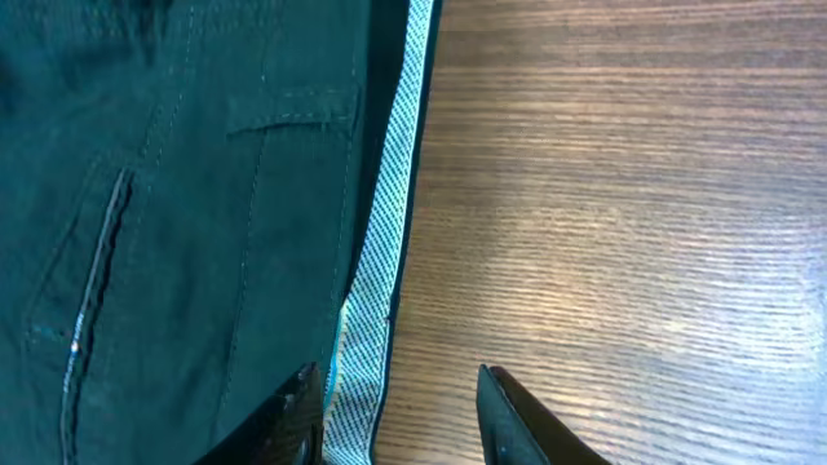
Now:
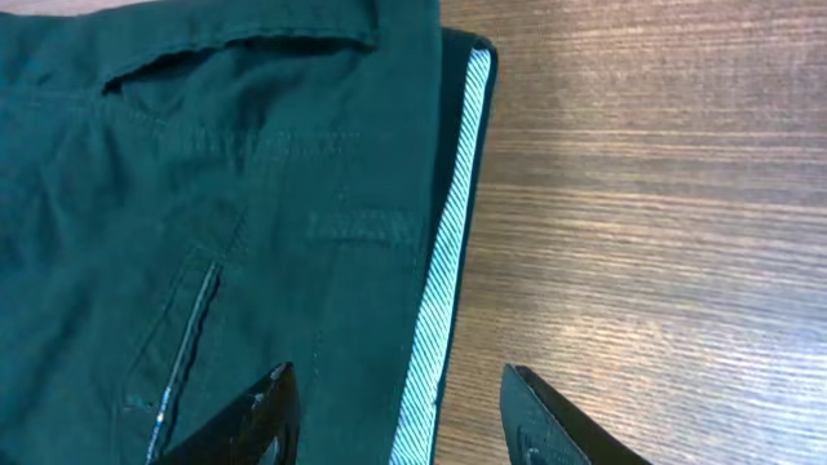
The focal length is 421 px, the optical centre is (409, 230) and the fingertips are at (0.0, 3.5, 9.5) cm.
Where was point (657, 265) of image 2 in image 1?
[620, 147]
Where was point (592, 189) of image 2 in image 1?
[549, 65]
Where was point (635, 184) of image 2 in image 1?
[598, 56]
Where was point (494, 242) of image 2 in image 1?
[443, 133]
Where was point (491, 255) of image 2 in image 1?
[441, 147]
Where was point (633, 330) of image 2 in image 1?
[595, 218]
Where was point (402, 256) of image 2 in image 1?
[335, 137]
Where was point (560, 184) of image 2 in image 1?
[514, 62]
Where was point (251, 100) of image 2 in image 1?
out of view
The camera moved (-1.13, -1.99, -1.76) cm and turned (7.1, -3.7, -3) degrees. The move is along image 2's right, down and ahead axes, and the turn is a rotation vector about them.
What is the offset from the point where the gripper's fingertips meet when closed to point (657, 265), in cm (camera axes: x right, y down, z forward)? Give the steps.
In image 1: (620, 147)
Lens distortion: small
Without the rotation = (620, 147) rotated by (-7.1, 3.7, 3) degrees = (654, 210)
Parallax in y = 210 - 265 = -55 px
Pixels from centre = 210 - 230 = -20 px
Depth = (focal length * move down - pixels from centre * move ahead) / parallax = (421 * (-1.99) - (-20) * (-1.76)) / (-55) = (-837.79 - 35.2) / (-55) = -872.99 / (-55) = 15.9 cm
Right of the camera = (x - centre x) * depth / focal length = (657 - 409) * 15.9 / 421 = 9.4 cm
Down from the camera = (y - centre y) * depth / focal length = (265 - 230) * 15.9 / 421 = 1.3 cm
Offset = (right, down, depth) - fingertips = (9.4, 1.3, 15.9) - (0.0, 3.5, 9.5) = (9.4, -2.2, 6.4) cm
Would the fingertips close on that exact spot? no
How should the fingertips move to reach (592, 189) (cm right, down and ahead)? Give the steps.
In image 1: (549, 65)
Lens distortion: small
Without the rotation = (549, 65) rotated by (-7.1, 3.7, 3) degrees = (581, 128)
Parallax in y = 128 - 189 = -61 px
Pixels from centre = 128 - 230 = -102 px
Depth = (focal length * move down - pixels from centre * move ahead) / parallax = (421 * (-1.99) - (-102) * (-1.76)) / (-61) = (-837.79 - 179.52) / (-61) = -1017.31 / (-61) = 16.7 cm
Right of the camera = (x - centre x) * depth / focal length = (592 - 409) * 16.7 / 421 = 7.3 cm
Down from the camera = (y - centre y) * depth / focal length = (189 - 230) * 16.7 / 421 = -1.6 cm
Offset = (right, down, depth) - fingertips = (7.3, -1.6, 16.7) - (0.0, 3.5, 9.5) = (7.3, -5.1, 7.2) cm
Would the fingertips close on that exact spot? no
